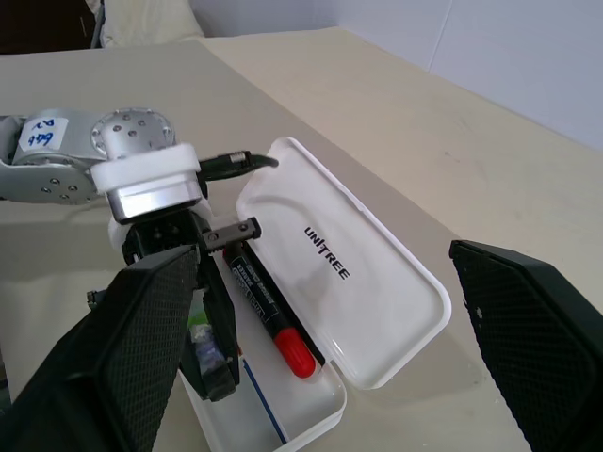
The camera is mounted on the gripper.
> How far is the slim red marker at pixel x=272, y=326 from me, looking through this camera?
I'd estimate 270 millimeters.
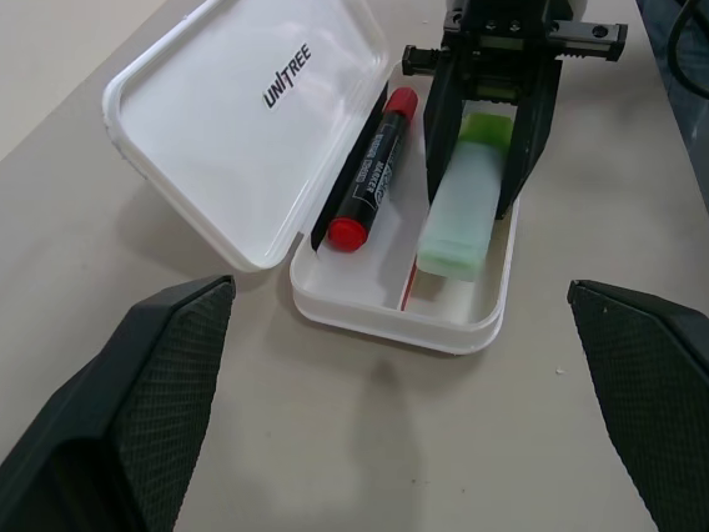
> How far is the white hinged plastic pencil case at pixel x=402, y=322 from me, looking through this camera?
I'd estimate 181 millimeters.
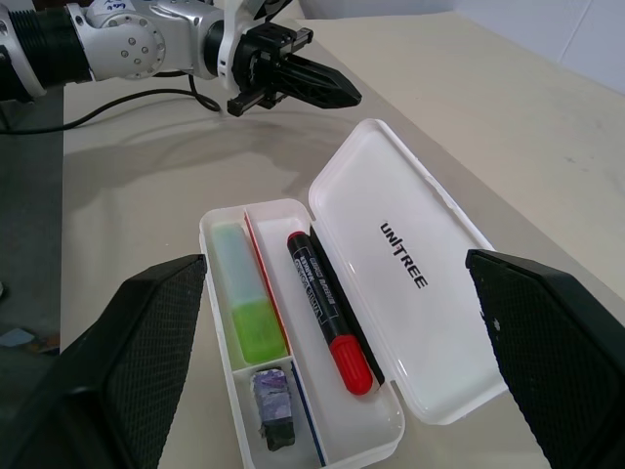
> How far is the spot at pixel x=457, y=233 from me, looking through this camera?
I'd estimate 221 millimeters.
